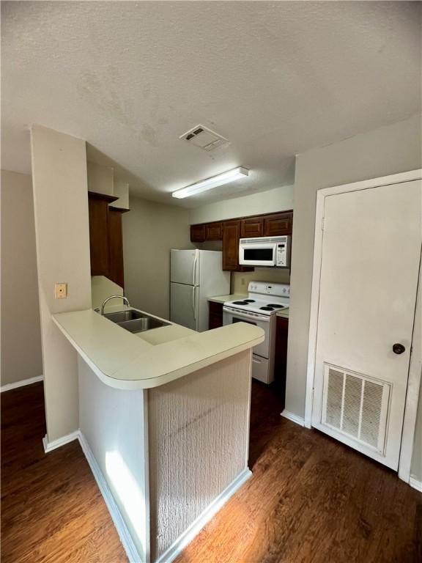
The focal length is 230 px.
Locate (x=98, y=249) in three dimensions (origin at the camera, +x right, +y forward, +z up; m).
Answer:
(-1.13, 2.26, 0.32)

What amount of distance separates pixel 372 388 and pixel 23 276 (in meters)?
3.67

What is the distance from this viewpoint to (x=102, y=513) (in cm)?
136

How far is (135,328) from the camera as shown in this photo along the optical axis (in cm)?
219

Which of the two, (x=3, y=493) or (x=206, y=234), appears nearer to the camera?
(x=3, y=493)

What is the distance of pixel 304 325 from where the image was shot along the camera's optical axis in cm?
206

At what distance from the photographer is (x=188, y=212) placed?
167 inches

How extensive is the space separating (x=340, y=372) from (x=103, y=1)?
2497 millimetres

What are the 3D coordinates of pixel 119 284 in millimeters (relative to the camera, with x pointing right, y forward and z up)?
(-1130, 2797, -32)

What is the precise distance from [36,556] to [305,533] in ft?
4.67

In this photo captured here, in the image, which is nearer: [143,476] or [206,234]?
[143,476]

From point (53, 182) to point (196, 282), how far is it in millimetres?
2229

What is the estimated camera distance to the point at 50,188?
169 cm

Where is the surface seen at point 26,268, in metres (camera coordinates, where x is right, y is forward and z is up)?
(-2.19, 2.68, 0.15)

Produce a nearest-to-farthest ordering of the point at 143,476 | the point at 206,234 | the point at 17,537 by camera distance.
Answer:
1. the point at 143,476
2. the point at 17,537
3. the point at 206,234

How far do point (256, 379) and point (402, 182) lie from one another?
8.04 ft

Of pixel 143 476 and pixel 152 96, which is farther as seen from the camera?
pixel 152 96

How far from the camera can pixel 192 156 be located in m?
2.06

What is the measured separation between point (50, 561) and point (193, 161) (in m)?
2.82

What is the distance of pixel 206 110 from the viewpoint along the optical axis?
1.42m

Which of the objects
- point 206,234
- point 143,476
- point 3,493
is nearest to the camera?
point 143,476

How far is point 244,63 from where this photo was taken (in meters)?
1.08

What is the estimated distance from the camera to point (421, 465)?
60.1 inches
